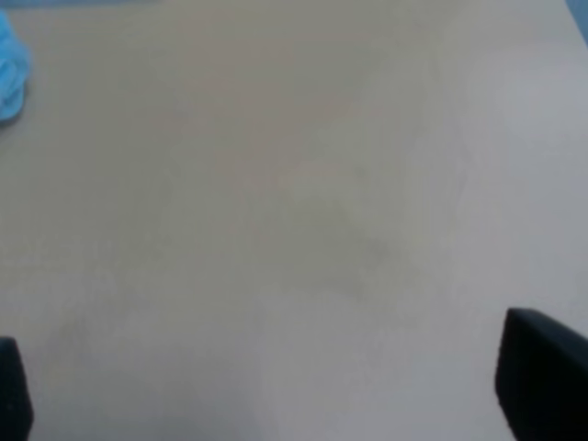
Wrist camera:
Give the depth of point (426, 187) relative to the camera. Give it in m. About 0.455 metres.
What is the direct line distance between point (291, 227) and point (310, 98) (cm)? About 14.1 centimetres.
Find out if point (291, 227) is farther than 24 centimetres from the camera Yes.
